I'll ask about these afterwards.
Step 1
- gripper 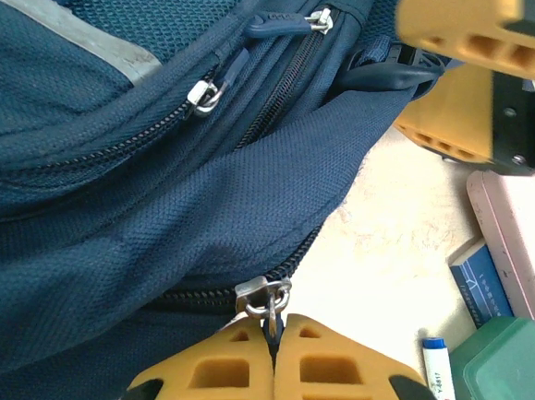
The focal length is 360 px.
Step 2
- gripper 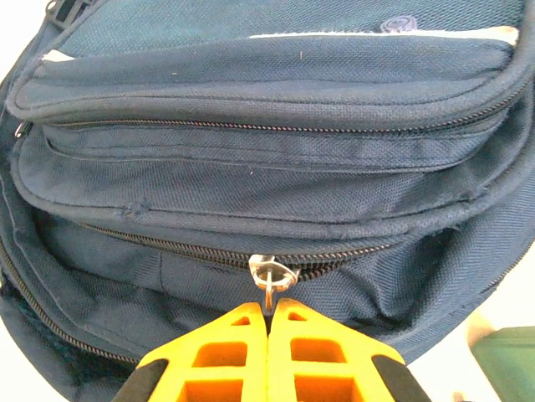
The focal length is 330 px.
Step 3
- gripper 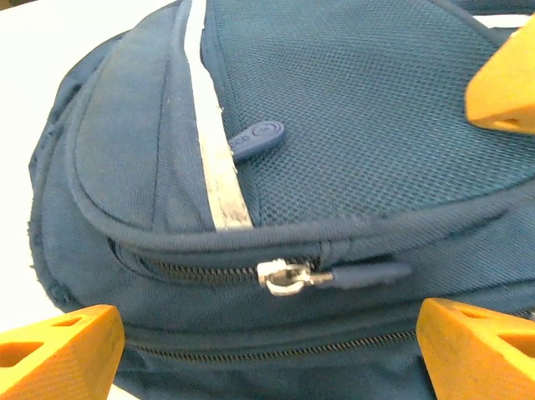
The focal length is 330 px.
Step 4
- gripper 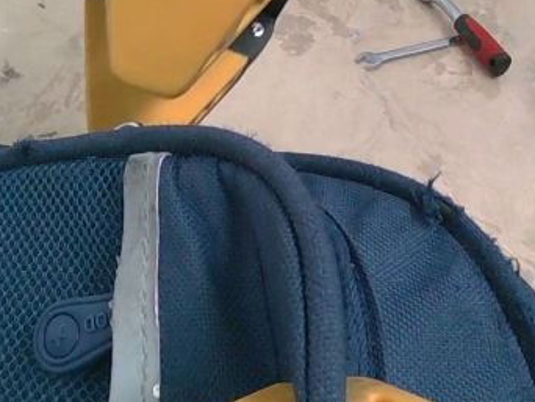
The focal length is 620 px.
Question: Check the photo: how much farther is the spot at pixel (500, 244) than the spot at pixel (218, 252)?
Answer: It's 250 millimeters deeper.

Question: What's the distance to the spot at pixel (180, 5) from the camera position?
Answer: Somewhere near 105 millimeters.

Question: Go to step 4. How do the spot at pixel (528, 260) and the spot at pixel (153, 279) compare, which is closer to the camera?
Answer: Should be the spot at pixel (153, 279).

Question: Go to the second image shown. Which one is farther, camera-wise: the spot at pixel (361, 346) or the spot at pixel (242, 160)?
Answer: The spot at pixel (242, 160) is further.

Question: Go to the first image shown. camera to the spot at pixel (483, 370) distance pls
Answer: That's 216 millimeters.

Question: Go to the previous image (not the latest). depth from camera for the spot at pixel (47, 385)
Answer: Maybe 64 millimeters.

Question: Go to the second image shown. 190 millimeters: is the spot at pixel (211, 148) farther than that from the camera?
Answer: nope

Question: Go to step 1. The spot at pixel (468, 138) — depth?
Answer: Close to 175 millimeters.

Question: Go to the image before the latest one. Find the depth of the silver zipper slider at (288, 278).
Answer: The camera is 93 millimeters from the silver zipper slider at (288, 278).

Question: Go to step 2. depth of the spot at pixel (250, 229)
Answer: It's about 88 millimeters away.

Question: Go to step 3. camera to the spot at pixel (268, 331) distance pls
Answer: 111 millimeters from the camera.

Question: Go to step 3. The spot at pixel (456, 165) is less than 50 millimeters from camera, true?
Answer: nope

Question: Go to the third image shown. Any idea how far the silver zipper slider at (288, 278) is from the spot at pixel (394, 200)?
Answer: Somewhere around 36 millimeters.

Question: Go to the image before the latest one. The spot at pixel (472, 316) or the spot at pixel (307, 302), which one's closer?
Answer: The spot at pixel (472, 316) is closer.

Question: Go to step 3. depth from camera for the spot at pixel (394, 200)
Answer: I'd estimate 88 millimeters.

